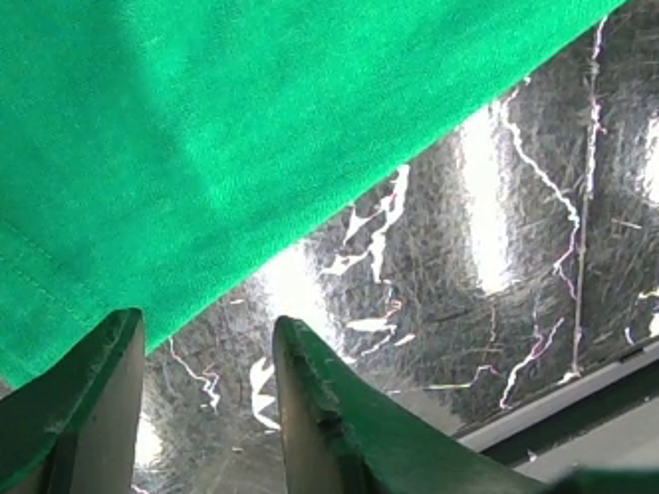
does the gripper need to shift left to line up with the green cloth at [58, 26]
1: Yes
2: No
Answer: 1
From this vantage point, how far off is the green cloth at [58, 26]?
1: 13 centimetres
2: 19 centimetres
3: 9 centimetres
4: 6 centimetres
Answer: 1
